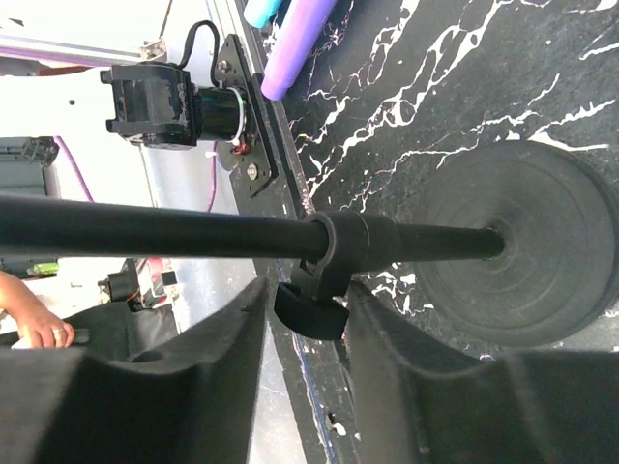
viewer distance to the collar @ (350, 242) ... 12.1 centimeters
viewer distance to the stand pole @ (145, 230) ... 8.3 centimeters
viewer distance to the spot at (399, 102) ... 27.7 centimeters
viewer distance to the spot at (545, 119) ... 20.1 centimeters
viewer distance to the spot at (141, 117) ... 37.1 centimeters
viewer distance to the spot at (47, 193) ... 202.7 centimeters
